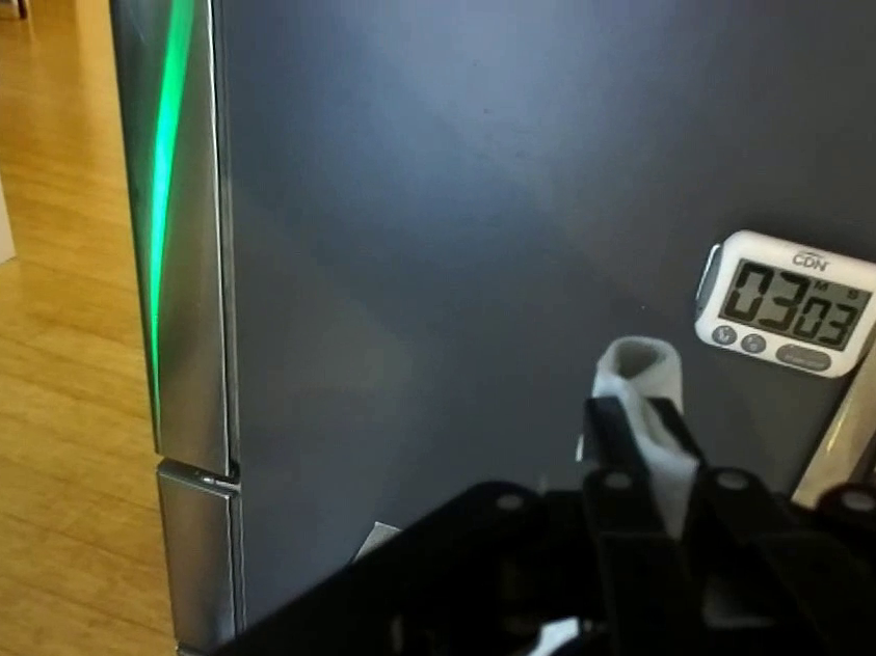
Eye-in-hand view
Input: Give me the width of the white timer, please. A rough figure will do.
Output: Somewhere near 85 mm.
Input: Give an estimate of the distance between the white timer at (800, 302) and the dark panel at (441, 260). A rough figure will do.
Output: Roughly 196 mm.
